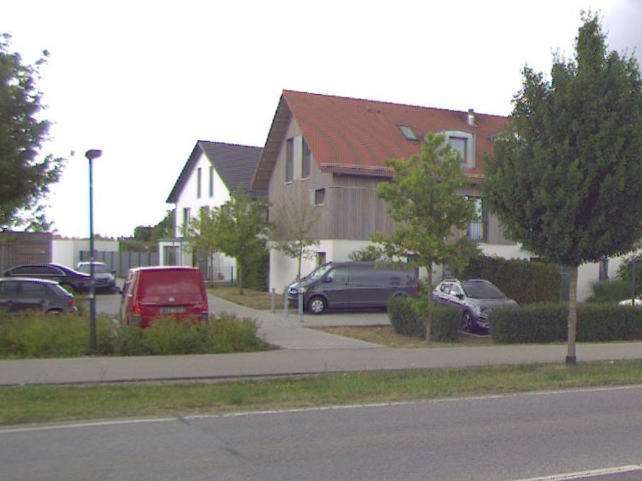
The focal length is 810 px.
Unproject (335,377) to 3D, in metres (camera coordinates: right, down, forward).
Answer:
(0.26, 2.13, 13.23)

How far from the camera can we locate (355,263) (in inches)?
1263

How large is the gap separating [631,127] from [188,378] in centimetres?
923

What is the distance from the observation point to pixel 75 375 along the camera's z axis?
48.5 ft

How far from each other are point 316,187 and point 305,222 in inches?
209

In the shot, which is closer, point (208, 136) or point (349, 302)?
point (349, 302)

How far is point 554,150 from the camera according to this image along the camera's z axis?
15.9m

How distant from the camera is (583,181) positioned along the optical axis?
1550cm

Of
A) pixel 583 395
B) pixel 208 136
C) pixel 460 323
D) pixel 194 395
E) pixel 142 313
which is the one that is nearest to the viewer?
pixel 583 395

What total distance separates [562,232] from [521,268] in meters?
22.5

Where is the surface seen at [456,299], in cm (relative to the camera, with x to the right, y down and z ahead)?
(413, 170, 2429)

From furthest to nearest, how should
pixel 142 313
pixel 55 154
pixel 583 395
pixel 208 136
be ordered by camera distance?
pixel 208 136 → pixel 142 313 → pixel 55 154 → pixel 583 395

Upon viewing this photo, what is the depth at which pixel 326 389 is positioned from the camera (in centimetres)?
1066

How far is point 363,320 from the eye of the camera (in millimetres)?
27825

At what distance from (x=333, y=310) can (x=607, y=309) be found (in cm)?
1083

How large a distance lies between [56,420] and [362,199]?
1179 inches

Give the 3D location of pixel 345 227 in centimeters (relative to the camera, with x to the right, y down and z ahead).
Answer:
(122, -56, 3737)

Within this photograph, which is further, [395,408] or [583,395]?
[583,395]

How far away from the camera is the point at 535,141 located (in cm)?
1545

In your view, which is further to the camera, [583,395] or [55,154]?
[55,154]

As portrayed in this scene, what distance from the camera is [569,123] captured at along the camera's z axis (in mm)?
15399

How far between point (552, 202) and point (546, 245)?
909 millimetres

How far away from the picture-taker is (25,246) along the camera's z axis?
41.0m
